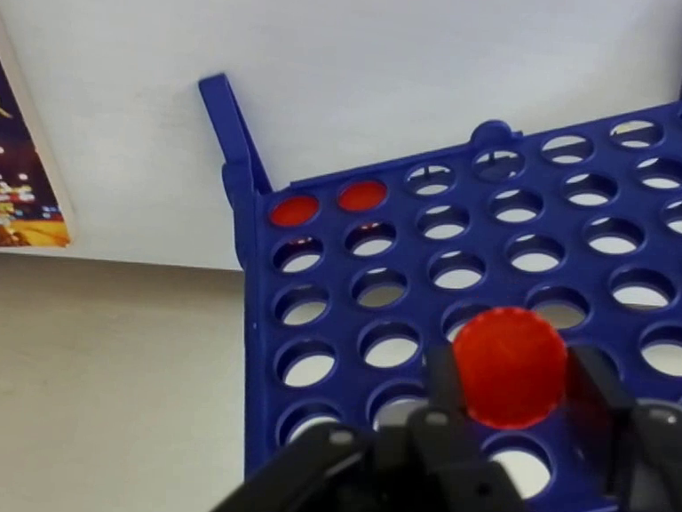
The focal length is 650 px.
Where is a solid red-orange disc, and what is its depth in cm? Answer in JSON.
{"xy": [510, 350], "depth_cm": 16.9}
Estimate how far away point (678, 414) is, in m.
0.129
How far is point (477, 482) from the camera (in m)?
0.099
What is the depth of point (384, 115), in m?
0.364
